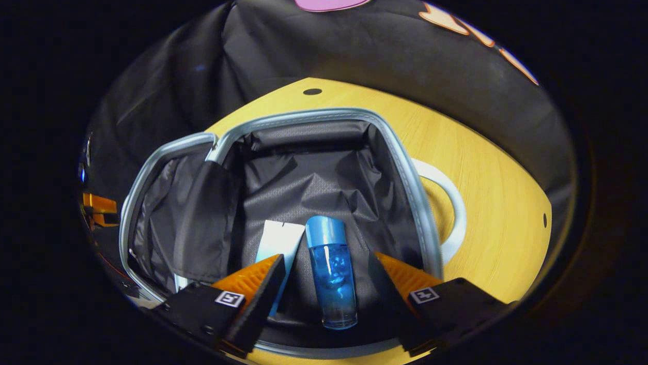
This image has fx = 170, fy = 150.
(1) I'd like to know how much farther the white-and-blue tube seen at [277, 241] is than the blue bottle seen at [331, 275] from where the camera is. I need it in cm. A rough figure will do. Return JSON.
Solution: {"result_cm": 4}
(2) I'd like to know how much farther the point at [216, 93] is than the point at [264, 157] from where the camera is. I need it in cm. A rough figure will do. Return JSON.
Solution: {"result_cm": 34}
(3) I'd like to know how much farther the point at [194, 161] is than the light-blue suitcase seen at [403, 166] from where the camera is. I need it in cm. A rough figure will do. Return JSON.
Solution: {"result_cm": 6}
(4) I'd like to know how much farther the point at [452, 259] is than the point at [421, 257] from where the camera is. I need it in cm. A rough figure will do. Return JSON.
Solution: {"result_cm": 4}
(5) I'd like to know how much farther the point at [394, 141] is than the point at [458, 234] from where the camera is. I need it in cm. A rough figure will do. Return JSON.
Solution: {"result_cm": 5}
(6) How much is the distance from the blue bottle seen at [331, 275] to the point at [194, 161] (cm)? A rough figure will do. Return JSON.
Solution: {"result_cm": 27}
